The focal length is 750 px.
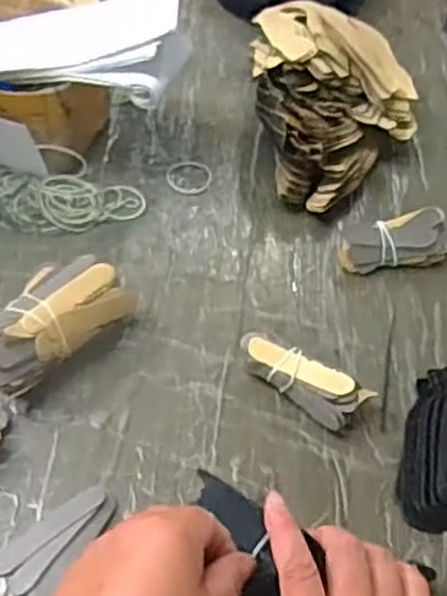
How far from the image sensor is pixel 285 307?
59.5 centimetres

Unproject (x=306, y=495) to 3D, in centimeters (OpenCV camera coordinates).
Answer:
(5.5, 13.1, 49.0)

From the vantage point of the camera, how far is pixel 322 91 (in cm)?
70.5

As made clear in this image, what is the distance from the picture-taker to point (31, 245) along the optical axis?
1.990 ft

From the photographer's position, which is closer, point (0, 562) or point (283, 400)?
point (0, 562)

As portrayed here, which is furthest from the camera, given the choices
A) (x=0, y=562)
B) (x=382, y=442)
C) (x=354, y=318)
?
(x=354, y=318)

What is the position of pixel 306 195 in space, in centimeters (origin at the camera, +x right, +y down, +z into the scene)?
(7.2, -8.8, 65.6)

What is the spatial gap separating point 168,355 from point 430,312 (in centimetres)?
21.5

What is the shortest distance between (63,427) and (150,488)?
0.076 meters

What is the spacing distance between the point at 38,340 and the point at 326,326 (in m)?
0.222

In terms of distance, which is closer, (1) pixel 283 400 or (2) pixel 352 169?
(1) pixel 283 400

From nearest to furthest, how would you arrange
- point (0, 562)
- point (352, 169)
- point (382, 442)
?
point (0, 562) → point (382, 442) → point (352, 169)

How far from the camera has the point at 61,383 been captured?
53.1 cm

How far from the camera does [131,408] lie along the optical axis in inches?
20.49

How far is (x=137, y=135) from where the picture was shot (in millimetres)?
706

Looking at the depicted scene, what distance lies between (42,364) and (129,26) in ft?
0.935

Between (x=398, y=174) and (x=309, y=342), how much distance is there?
0.220 meters

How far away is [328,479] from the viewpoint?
500 mm

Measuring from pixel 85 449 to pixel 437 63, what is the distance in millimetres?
574

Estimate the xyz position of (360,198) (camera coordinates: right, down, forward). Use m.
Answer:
(0.124, -0.089, 0.688)

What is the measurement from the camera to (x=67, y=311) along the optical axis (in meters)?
0.514

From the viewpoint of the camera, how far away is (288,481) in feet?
1.624

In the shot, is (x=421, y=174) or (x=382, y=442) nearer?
(x=382, y=442)
